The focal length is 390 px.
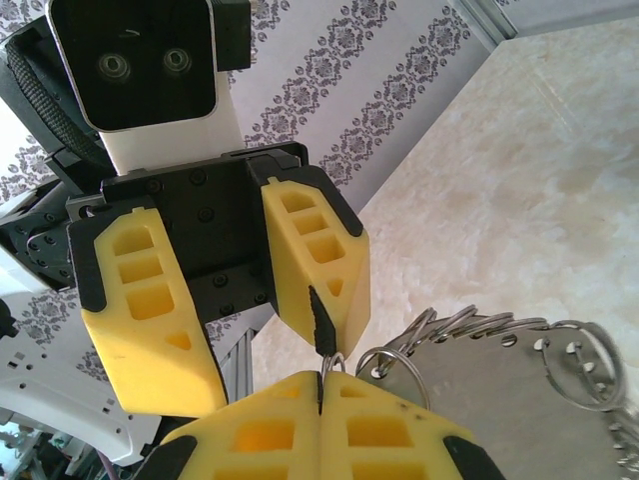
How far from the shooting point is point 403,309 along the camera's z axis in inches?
18.24

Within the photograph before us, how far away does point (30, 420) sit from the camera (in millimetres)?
426

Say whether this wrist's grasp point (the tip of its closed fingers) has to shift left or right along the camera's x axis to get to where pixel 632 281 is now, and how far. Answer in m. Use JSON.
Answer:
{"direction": "right", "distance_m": 0.223}

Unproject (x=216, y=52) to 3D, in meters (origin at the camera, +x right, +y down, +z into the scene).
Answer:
(-0.034, -0.063, 0.129)

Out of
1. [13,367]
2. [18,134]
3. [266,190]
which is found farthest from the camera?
[18,134]

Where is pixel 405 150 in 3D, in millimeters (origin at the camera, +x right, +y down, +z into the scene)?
(163, -177, 742)

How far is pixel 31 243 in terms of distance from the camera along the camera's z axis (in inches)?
9.00

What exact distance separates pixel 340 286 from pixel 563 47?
569 millimetres

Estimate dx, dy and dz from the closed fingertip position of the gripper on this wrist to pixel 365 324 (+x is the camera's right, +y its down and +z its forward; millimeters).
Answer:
(14, -10, 30)

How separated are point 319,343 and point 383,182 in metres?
0.675

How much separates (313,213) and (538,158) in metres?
0.391

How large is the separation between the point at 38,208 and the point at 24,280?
50 mm

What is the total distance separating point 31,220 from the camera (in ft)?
0.749

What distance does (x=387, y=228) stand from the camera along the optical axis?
0.603m

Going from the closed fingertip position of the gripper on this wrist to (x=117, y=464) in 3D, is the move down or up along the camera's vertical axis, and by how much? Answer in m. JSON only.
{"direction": "down", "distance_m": 0.216}

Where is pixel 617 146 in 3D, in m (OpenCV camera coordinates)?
(0.270, -0.088, 0.352)

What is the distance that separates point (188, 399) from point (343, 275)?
0.051m

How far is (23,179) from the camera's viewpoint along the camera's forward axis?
2.109 feet

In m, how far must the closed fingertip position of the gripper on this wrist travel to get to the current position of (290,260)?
0.043

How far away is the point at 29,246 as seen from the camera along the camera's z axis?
9.02 inches

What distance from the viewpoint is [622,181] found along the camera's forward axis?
0.329 m

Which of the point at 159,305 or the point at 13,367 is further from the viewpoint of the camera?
the point at 13,367

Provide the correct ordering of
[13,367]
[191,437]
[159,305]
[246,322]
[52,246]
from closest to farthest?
[191,437] < [159,305] < [52,246] < [13,367] < [246,322]

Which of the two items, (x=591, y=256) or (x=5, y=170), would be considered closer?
(x=591, y=256)

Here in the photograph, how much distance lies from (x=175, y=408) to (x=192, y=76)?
101mm

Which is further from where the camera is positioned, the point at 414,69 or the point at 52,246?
the point at 414,69

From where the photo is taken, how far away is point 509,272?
37.0cm
